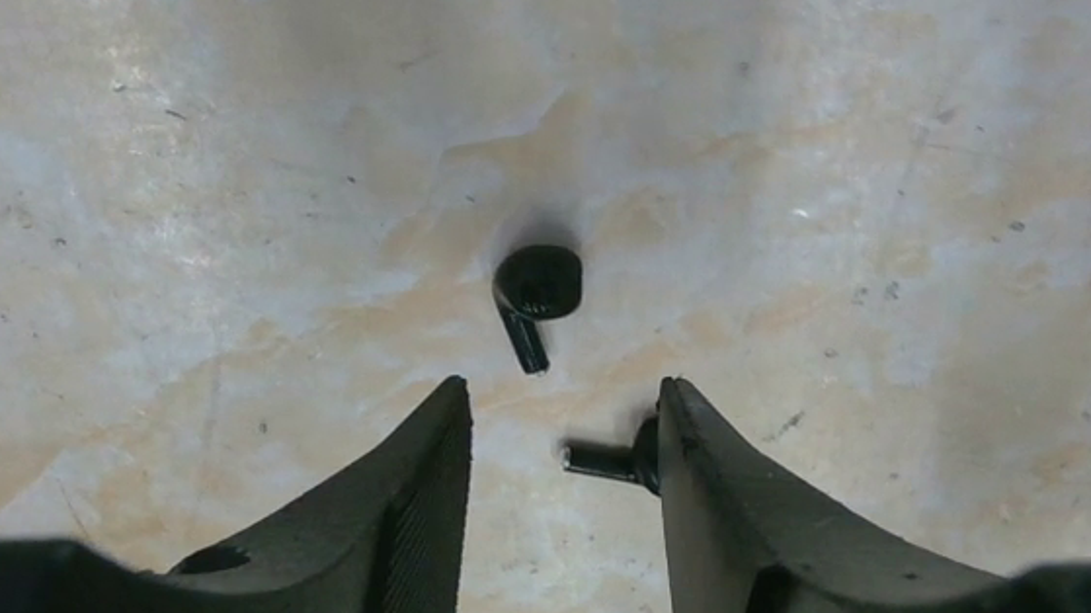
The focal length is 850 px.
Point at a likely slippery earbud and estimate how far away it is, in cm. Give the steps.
Location: (537, 276)
Opposite edges: (498, 309), (574, 309)
Size in the image = 574 − 498 = 76 px
True size ≈ 1.5 cm
Depth = focal length × true size ÷ size in the image = 850 × 1.5 ÷ 76 = 16.8 cm
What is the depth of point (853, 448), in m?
0.204
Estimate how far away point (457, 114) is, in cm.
15.8
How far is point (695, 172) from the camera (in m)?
0.167
